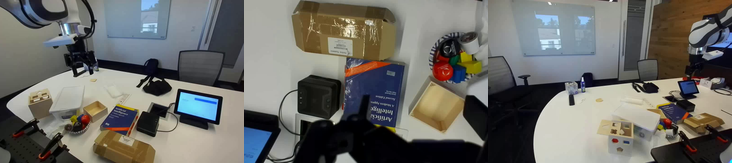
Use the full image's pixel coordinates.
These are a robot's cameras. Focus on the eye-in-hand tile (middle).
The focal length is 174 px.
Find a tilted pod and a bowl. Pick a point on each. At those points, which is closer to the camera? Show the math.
Tilted pod: pixel (470, 44), depth ~ 45.3 cm
Bowl: pixel (432, 53), depth ~ 50.6 cm
Depths: 45.3 < 50.6
Closer to the camera: tilted pod
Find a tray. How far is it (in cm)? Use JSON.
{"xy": [434, 103], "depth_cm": 59.3}
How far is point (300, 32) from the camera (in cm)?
48.9
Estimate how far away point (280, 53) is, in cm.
57.4
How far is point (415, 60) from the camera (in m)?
0.56
